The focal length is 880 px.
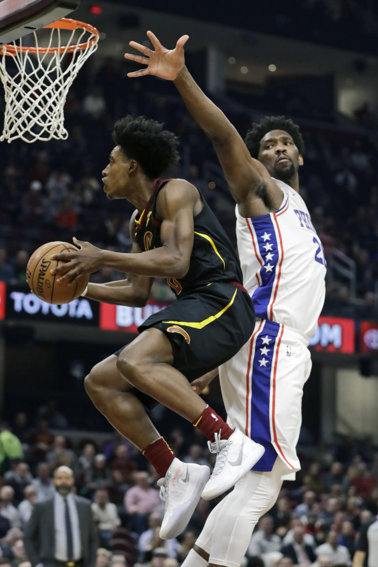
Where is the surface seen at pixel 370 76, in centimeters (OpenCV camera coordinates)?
(537, -612, 2595)

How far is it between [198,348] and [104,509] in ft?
23.6

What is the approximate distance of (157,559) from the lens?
938 centimetres

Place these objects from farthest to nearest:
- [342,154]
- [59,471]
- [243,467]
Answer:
[342,154]
[59,471]
[243,467]

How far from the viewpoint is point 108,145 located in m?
18.6

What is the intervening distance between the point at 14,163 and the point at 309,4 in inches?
436

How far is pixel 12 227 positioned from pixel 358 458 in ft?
24.8

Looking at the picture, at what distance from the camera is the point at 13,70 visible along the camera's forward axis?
8781 millimetres

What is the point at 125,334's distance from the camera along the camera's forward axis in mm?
16938

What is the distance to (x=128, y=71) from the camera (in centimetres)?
2116

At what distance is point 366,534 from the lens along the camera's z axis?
7.67 metres

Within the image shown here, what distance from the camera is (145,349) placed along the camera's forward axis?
13.4 feet

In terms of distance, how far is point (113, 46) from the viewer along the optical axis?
23.0 metres

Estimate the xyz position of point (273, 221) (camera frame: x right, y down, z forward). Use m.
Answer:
(0.46, -0.33, 4.75)

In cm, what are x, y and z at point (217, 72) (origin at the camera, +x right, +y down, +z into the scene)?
(77, -566, 2347)

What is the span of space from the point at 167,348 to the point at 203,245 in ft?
1.92

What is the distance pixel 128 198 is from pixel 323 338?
12351 millimetres

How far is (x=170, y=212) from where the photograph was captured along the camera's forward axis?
165 inches

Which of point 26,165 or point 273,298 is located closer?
point 273,298

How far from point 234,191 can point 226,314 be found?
77cm

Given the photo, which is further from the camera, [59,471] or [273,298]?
[59,471]

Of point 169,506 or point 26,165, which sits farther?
point 26,165

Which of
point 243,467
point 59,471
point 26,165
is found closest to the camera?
point 243,467
